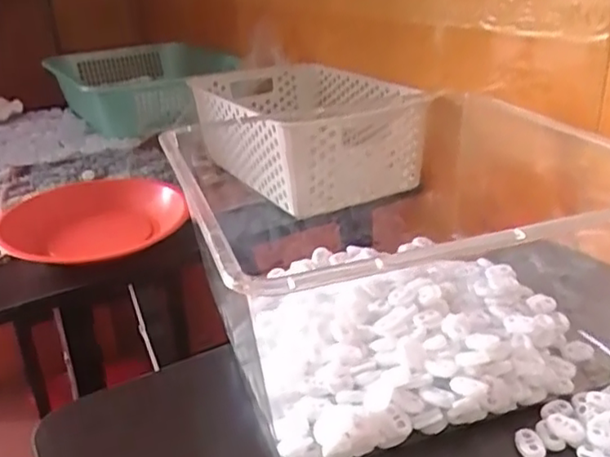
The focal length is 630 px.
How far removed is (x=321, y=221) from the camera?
0.70 m

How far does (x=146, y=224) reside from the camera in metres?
0.67

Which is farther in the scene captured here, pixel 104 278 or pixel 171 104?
pixel 171 104

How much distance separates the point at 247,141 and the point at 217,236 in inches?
11.57

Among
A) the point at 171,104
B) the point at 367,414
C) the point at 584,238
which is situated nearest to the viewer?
the point at 367,414

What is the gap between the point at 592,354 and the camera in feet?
1.45

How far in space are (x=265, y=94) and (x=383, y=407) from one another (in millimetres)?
636

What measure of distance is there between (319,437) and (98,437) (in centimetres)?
16.0

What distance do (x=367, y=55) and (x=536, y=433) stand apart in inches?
33.69

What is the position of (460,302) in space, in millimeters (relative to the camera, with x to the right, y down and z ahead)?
(121, 58, 490)

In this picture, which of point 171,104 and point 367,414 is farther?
point 171,104

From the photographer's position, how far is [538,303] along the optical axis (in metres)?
0.49

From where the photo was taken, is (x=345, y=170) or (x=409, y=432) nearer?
(x=409, y=432)

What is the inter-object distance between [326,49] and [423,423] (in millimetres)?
785

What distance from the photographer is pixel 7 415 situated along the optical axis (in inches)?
59.51

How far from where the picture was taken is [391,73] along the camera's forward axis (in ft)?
3.86

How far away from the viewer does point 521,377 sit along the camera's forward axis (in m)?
0.41

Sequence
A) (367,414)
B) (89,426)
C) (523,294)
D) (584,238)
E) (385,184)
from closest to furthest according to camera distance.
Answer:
(367,414), (89,426), (523,294), (584,238), (385,184)

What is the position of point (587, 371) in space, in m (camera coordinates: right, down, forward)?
(0.193, 0.098, 0.430)

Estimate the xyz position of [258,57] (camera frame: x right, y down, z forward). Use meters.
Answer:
(-0.072, -0.264, 0.971)

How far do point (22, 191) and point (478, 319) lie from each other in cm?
59.2

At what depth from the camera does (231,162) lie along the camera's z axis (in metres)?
0.80

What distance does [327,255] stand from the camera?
1.941ft
